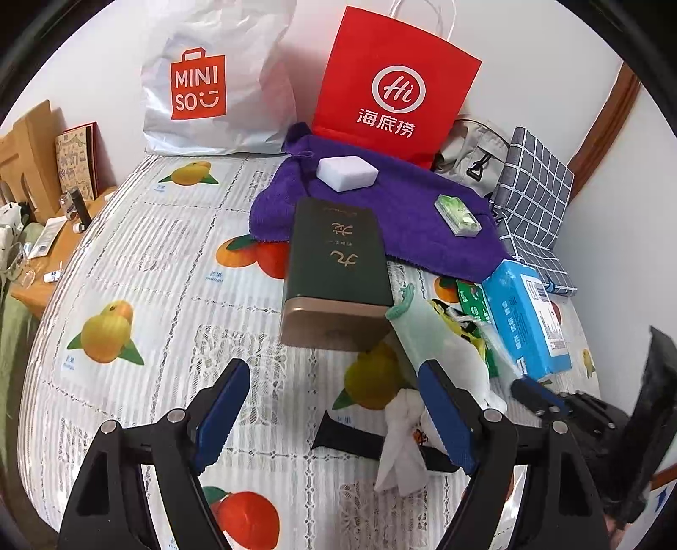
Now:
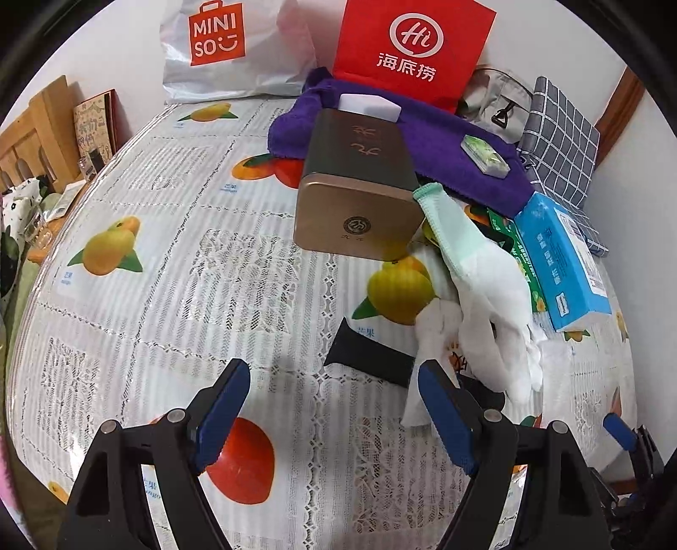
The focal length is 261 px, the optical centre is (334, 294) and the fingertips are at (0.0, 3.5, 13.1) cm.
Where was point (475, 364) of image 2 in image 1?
[434, 440]
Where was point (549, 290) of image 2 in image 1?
[510, 353]
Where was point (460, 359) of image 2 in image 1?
[422, 434]
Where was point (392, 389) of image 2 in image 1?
[367, 463]
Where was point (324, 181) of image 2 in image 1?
[307, 307]
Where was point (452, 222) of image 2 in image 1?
[421, 332]
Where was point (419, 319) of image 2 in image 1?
[388, 409]
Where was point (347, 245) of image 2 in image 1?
[326, 343]
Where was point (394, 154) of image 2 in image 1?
[369, 258]
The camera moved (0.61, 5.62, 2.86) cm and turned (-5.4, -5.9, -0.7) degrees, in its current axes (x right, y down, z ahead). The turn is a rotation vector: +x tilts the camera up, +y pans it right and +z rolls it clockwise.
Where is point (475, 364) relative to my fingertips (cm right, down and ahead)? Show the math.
Match in image 1: (434, 440)
Lens distortion: too large to triangulate
Estimated depth ≈ 14.8 cm
Right of the camera ≈ 9.2 cm
Down from the camera ≈ 4.6 cm
Offset = (right, down, depth) - fingertips = (9.2, 4.6, 14.8) - (0.0, 3.5, 13.1) = (9.2, 1.1, 1.7) cm
Would closing now pinch that exact spot? no
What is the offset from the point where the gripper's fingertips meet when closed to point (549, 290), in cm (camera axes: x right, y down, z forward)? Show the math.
Match in image 1: (510, 353)
Lens distortion: too large to triangulate
Estimated depth ≈ 21.3 cm
Right of the camera ≈ 23.4 cm
Down from the camera ≈ -0.4 cm
Offset = (right, down, depth) - fingertips = (23.4, -0.4, 21.3) - (0.0, 3.5, 13.1) = (23.4, -3.9, 8.2) cm
Would closing now pinch that exact spot? no
